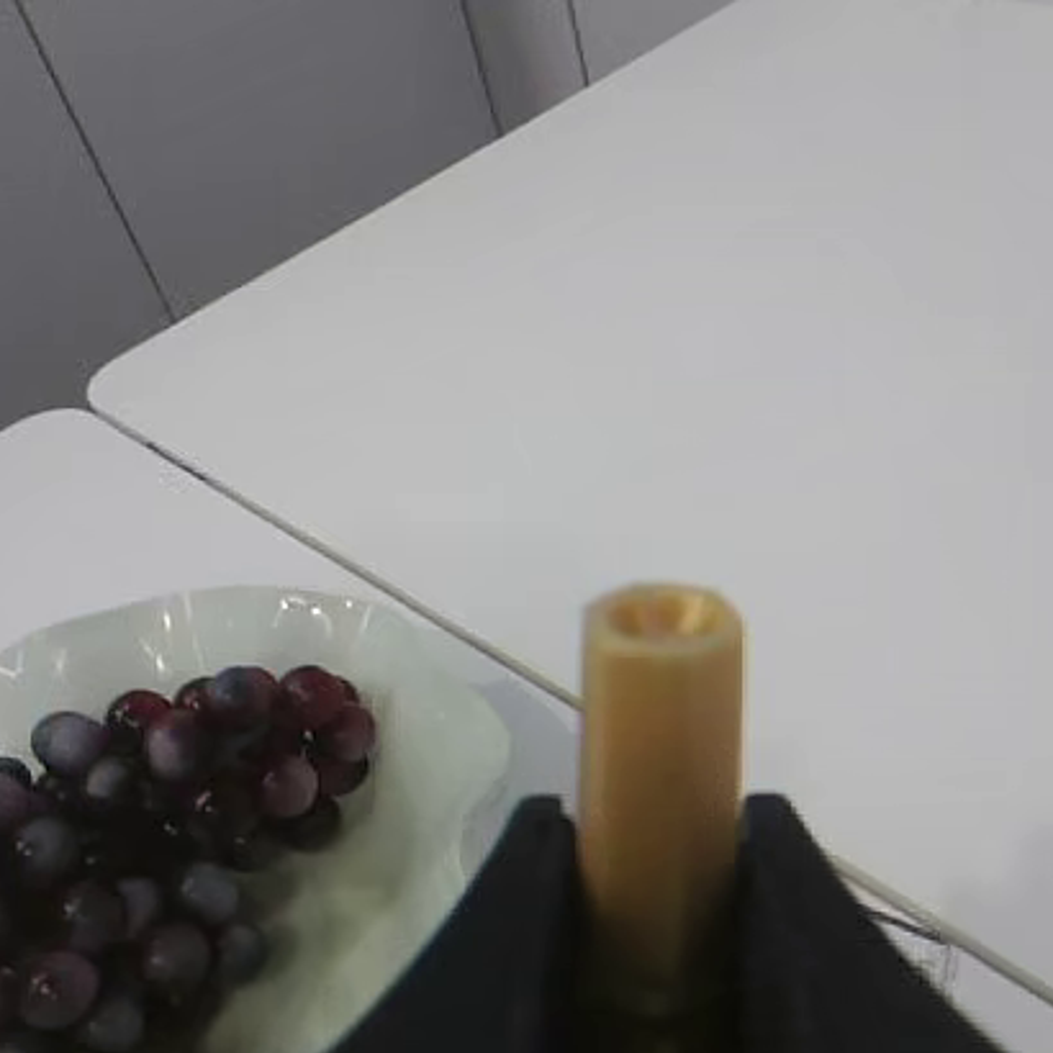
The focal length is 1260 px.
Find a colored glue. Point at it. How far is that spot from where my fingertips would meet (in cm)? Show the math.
Where the fingertips would meet: at (645, 831), depth ~ 12.1 cm
Colored glue: at (661, 735), depth ~ 9.7 cm
Ahead = object depth - fingertip depth = 9.7 - 12.1 = -2.4 cm
Right of the fingertips ~ 0.1 cm
Down from the fingertips ~ -1.2 cm
Total distance = sqrt(ahead**2 + right**2 + down**2) = sqrt((-2.4)**2 + 0.1**2 + (-1.2)**2) = 2.7 cm
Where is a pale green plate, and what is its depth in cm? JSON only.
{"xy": [407, 746], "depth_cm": 38.9}
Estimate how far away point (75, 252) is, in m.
1.042
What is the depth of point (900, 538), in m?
0.469
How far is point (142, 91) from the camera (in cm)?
104.8
